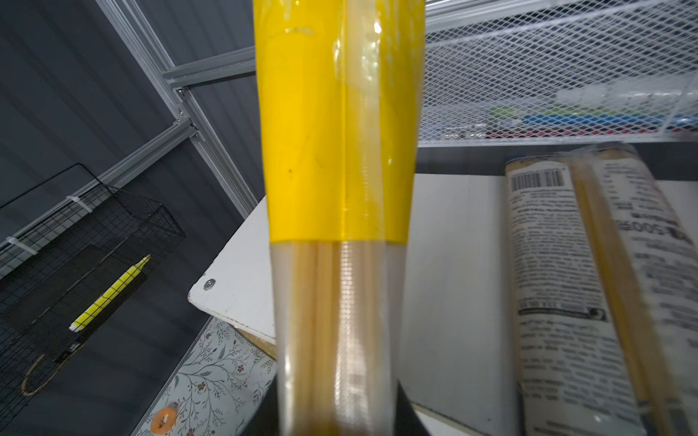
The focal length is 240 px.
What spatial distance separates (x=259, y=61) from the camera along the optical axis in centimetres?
6.9

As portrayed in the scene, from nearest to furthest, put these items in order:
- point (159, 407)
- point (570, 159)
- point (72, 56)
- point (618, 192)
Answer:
point (618, 192)
point (570, 159)
point (72, 56)
point (159, 407)

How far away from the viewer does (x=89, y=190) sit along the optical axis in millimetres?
433

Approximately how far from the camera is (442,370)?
0.144 m

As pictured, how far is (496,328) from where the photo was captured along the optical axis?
0.151 metres

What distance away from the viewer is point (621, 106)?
0.234 meters

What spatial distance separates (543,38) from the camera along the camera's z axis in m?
0.209

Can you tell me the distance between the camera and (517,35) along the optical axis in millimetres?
209

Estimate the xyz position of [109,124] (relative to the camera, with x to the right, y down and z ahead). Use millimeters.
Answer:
(-438, -160, 472)

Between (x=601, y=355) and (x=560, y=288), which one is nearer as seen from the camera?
(x=601, y=355)

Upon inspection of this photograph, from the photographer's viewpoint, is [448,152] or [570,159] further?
[448,152]

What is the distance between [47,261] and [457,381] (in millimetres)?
603

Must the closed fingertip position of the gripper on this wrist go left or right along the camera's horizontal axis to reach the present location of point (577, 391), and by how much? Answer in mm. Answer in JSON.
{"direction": "right", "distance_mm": 106}

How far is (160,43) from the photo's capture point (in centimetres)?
50.8

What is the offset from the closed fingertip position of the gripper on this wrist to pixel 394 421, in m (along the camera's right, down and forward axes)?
(0.015, -0.002, -0.034)

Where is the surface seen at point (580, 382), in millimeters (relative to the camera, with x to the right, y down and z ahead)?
(108, 70, 108)

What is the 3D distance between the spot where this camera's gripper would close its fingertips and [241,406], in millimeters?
529

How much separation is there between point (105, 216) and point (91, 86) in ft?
0.733

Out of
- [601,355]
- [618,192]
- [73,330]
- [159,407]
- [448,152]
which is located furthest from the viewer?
[159,407]

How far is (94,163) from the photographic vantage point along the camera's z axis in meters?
0.456

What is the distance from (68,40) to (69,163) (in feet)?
0.644

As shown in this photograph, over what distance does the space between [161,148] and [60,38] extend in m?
0.209

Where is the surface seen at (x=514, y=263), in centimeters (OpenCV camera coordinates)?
(11.8, 3.2, 16.2)

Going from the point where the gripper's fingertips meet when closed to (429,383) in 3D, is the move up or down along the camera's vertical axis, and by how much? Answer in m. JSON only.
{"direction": "down", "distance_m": 0.043}

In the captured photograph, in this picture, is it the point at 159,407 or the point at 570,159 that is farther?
the point at 159,407

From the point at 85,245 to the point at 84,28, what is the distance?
1.189 ft

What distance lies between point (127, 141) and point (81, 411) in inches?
19.65
